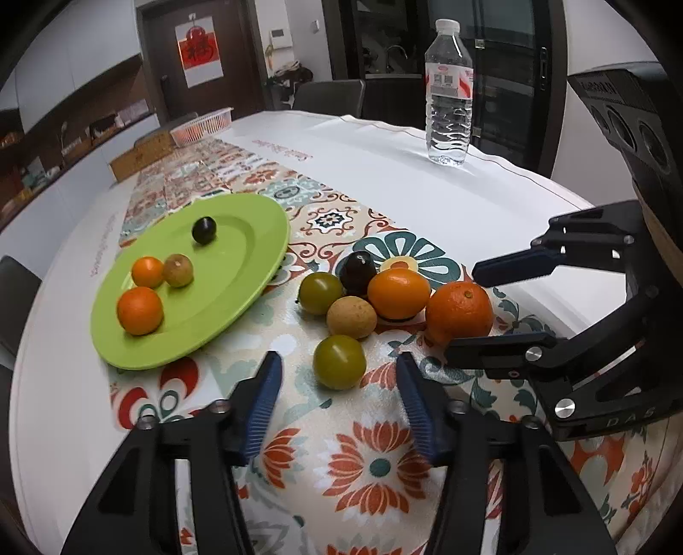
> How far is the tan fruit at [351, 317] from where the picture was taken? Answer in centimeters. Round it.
14 centimeters
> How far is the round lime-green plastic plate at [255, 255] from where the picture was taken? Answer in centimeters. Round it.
20 centimeters
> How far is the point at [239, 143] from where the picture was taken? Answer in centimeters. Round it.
54 centimeters
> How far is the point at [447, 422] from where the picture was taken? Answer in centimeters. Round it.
7 centimeters
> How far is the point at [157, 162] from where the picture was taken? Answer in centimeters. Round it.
67 centimeters
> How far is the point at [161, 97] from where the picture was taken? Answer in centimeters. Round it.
128 centimeters
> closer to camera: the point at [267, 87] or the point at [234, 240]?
the point at [234, 240]
